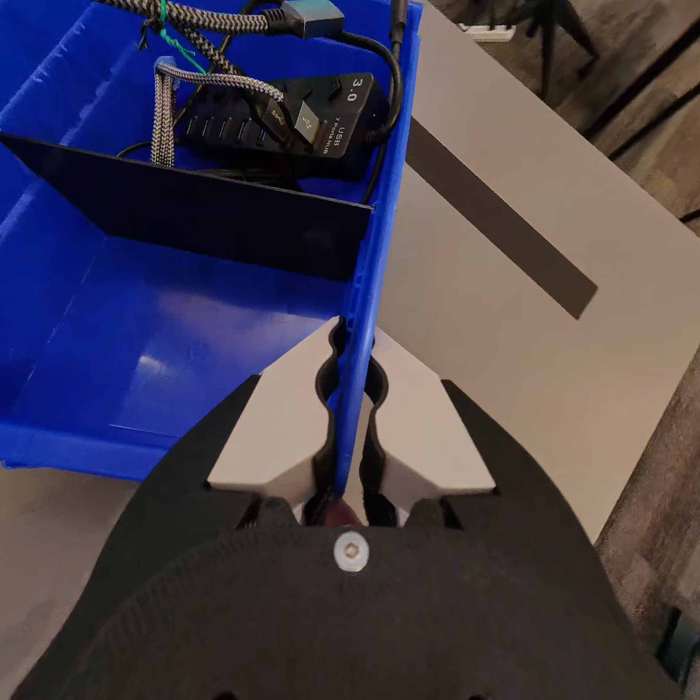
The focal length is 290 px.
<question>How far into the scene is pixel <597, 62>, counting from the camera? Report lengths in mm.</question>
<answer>1462 mm</answer>
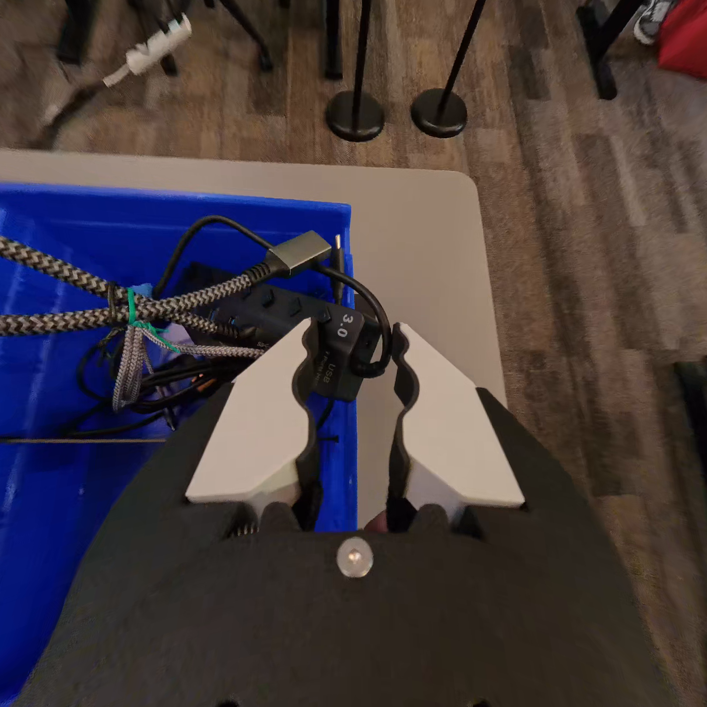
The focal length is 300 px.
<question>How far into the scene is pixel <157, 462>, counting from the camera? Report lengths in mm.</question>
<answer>69 mm</answer>
